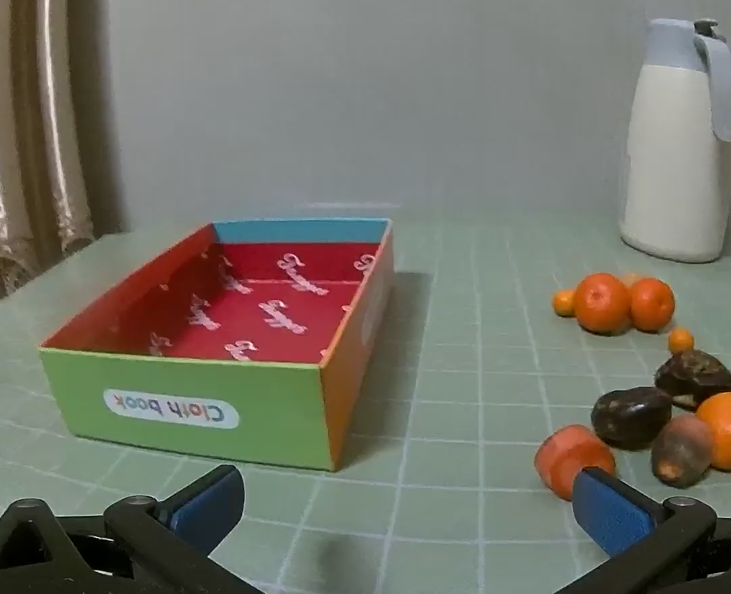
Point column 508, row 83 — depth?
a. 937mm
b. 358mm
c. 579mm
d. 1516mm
c
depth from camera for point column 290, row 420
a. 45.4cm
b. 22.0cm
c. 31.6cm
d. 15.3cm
b
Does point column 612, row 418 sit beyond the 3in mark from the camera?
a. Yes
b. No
a
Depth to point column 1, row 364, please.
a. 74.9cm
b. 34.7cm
b
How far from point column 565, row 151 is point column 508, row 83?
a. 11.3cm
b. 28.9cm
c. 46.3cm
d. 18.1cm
a
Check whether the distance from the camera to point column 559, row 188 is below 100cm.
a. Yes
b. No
a
